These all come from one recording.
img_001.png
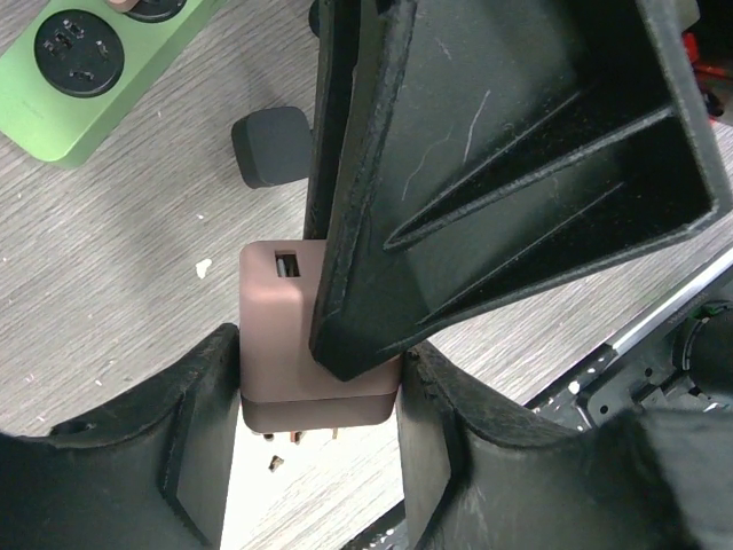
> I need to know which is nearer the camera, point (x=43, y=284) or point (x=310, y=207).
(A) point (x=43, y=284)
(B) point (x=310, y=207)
(B) point (x=310, y=207)
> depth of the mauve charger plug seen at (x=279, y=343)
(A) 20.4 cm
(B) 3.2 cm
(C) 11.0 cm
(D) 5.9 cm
(C) 11.0 cm
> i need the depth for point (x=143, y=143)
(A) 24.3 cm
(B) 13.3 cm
(A) 24.3 cm
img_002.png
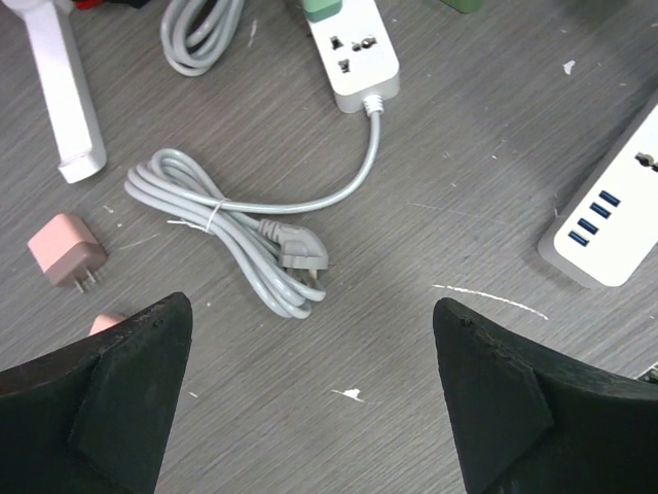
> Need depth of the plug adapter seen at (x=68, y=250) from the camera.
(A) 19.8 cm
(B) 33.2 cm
(B) 33.2 cm
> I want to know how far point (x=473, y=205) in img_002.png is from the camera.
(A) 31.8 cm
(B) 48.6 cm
(A) 31.8 cm
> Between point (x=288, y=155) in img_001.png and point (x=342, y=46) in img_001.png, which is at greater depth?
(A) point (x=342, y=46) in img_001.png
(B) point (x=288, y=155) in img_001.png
(B) point (x=288, y=155) in img_001.png
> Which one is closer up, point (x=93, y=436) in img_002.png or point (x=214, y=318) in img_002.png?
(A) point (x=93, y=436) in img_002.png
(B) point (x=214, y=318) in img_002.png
(A) point (x=93, y=436) in img_002.png
